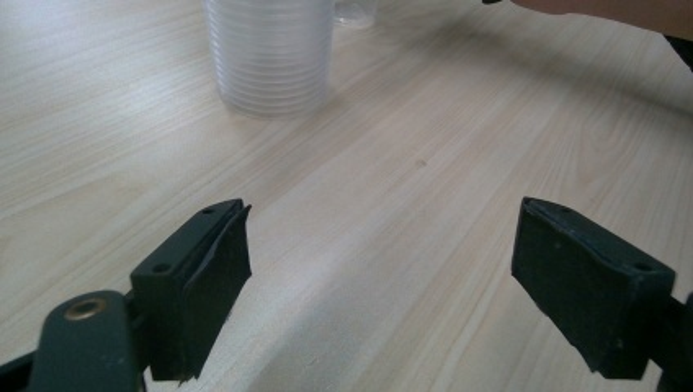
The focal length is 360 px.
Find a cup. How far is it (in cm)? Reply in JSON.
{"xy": [270, 35], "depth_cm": 17.1}
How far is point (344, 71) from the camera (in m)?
0.253
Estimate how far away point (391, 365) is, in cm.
13.5
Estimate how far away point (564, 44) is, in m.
0.322
